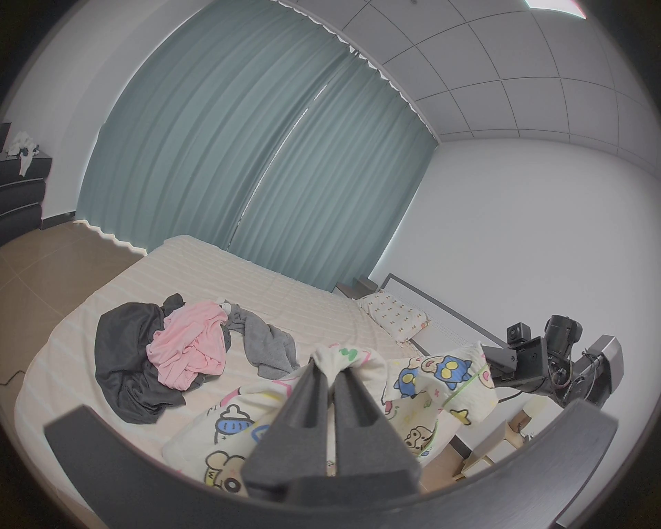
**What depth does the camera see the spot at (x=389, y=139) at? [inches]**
Around 68.5 inches

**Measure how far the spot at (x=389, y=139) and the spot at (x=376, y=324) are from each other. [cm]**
Around 199.9 centimeters

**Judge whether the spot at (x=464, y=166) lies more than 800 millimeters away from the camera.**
Yes

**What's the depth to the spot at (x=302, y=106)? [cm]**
Around 128.3 centimeters

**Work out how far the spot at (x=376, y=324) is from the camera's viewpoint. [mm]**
Around 1447 millimeters

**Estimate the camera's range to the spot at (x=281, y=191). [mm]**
Around 1511 millimeters

